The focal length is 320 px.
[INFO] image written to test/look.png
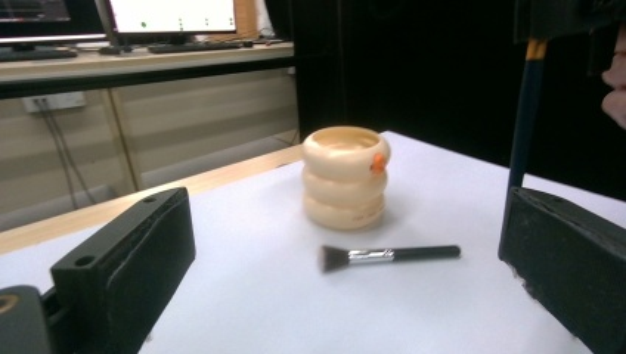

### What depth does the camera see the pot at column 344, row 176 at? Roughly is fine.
1 ft.

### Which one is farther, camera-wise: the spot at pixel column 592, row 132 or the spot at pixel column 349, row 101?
The spot at pixel column 349, row 101.

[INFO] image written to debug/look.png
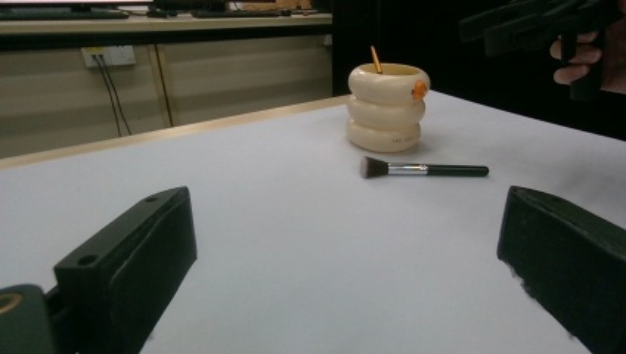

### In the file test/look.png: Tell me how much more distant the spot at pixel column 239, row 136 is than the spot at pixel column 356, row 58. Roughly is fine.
1 ft.

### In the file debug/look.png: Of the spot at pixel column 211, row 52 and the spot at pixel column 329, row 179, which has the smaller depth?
The spot at pixel column 329, row 179.

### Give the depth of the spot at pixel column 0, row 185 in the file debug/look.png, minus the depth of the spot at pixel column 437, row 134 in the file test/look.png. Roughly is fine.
-3 ft.

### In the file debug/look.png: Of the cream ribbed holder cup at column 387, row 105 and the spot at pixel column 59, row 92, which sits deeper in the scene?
The spot at pixel column 59, row 92.

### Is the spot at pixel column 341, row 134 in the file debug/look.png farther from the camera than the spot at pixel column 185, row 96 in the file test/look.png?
Nope.

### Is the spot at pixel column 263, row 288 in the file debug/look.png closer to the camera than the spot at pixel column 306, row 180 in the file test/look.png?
Yep.

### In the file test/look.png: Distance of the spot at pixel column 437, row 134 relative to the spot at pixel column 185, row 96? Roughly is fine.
4 ft.

